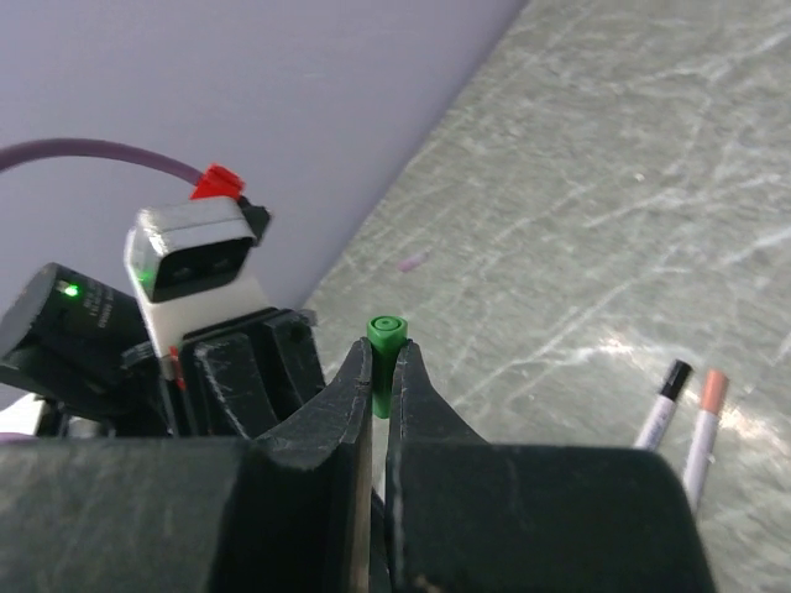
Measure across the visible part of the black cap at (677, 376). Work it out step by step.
True size ≈ 3.0 cm
Edge pixels: (667, 398), (685, 362)
Apparent size = √((685 − 667)² + (398 − 362)²) = 40 px
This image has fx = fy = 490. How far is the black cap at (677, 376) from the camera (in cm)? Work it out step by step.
Depth = focal length × true size ÷ apparent size = 490 × 3.0 ÷ 40 = 36.8 cm
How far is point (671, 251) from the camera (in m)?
0.410
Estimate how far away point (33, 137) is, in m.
0.502
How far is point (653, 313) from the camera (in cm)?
39.9
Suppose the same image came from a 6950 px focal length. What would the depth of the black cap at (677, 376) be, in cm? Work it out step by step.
Depth = focal length × true size ÷ apparent size = 6950 × 3.0 ÷ 40 = 521.2 cm
